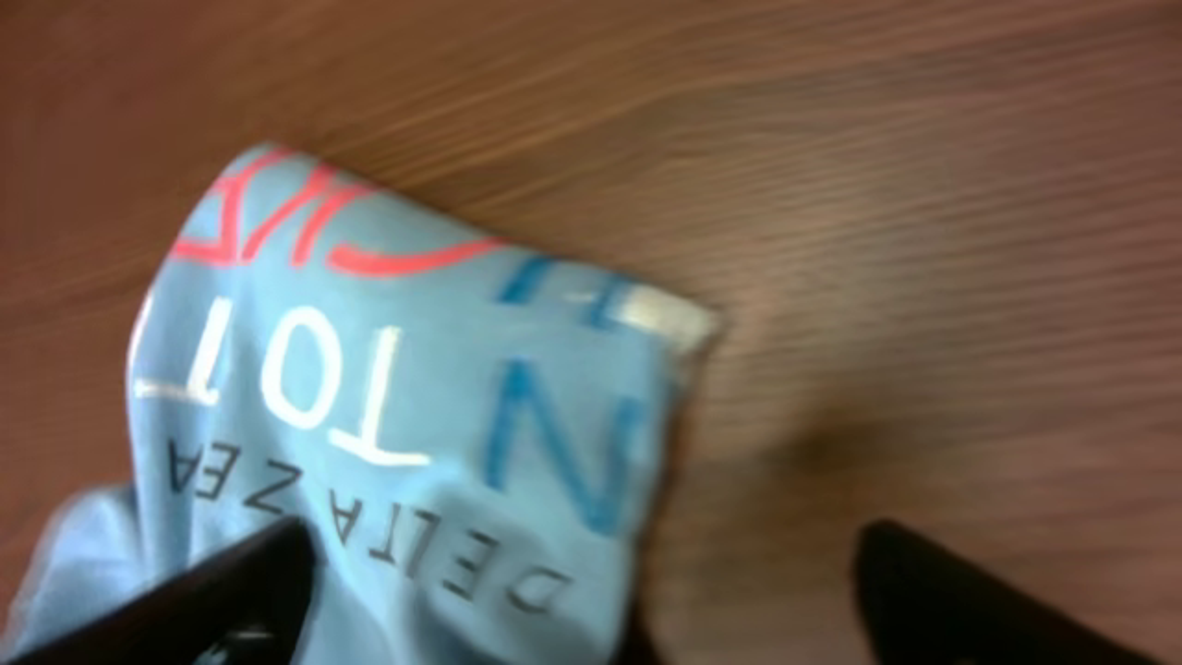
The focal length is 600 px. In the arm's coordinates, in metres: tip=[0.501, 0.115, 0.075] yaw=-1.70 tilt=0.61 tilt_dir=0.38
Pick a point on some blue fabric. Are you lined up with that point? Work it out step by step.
Blue fabric: at (399, 377)
Spot straight below the gripper: (675, 478)
Gap right in the picture ≈ -0.065 m
Gap up in the picture ≈ 0.028 m
Picture right, in the arm's axes = (cos(yaw), sin(yaw)) = (cos(-1.70), sin(-1.70)) = (-0.129, -0.992)
Picture up, in the arm's axes = (-sin(yaw), cos(yaw)) = (0.992, -0.129)
Move = gap right × picture right + gap up × picture up = -0.065 × (-0.129, -0.992) + 0.028 × (0.992, -0.129) = (0.036, 0.061) m
New position = tip + move = (0.501, 0.115) + (0.036, 0.061) = (0.537, 0.176) m
Distance to move = √(0.036² + 0.061²) = 0.071 m
Lined up (within 0.02 m)? 0.071 ≥ 0.02, so no
